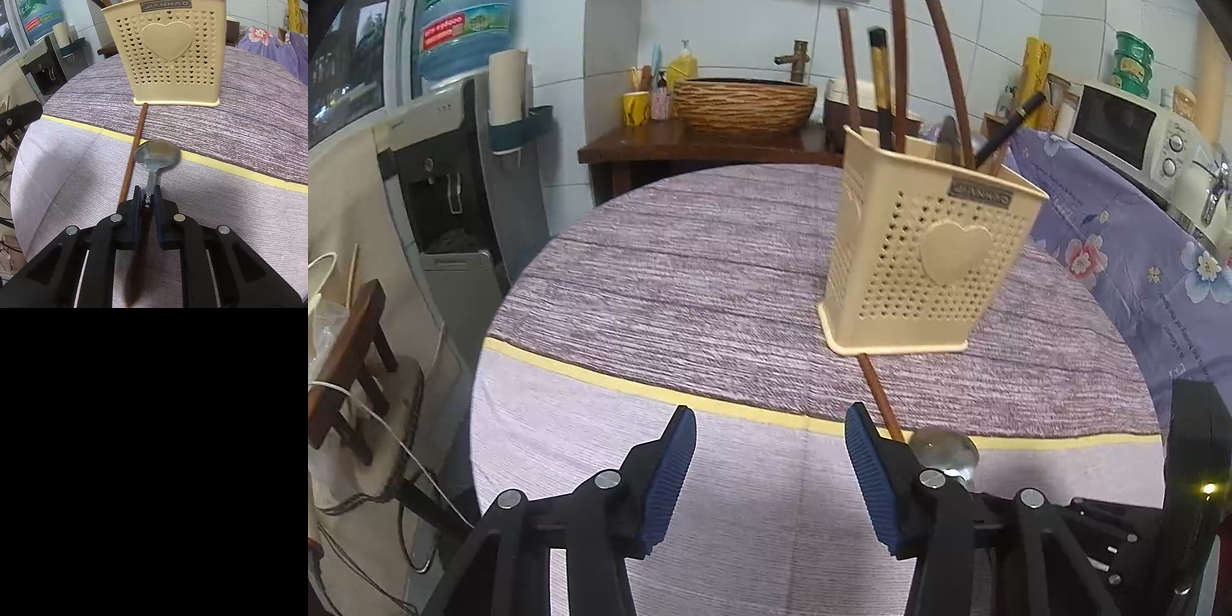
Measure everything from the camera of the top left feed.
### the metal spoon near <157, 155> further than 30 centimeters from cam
No

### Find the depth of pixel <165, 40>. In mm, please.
Approximately 126 millimeters

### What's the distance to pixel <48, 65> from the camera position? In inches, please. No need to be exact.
Approximately 23 inches

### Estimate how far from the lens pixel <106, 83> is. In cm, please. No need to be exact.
Approximately 30 centimeters

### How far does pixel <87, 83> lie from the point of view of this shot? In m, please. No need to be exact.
Approximately 0.32 meters

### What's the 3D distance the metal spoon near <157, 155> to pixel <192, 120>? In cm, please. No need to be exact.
Approximately 7 centimeters

